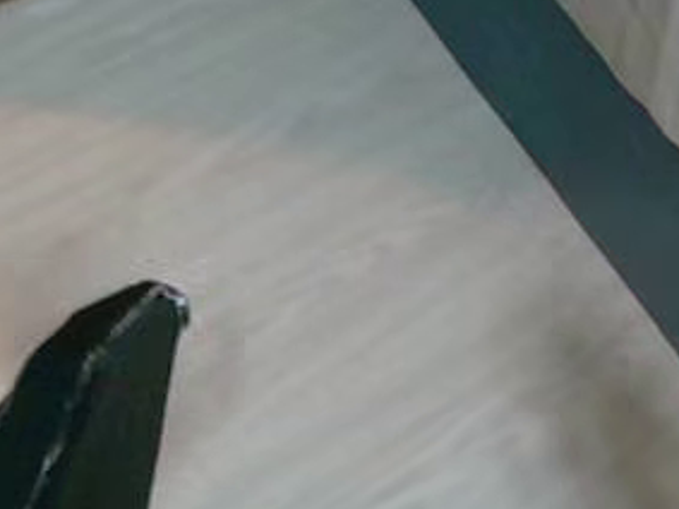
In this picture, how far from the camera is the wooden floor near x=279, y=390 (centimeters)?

roughly 76.4 cm

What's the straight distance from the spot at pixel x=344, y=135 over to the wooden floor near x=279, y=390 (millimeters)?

roughly 229 mm

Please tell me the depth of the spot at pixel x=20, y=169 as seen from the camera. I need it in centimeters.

roughly 82.6 cm

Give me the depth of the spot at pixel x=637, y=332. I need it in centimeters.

roughly 80.1 cm

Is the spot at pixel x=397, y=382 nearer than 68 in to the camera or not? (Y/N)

Y

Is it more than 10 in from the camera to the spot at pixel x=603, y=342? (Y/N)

Y

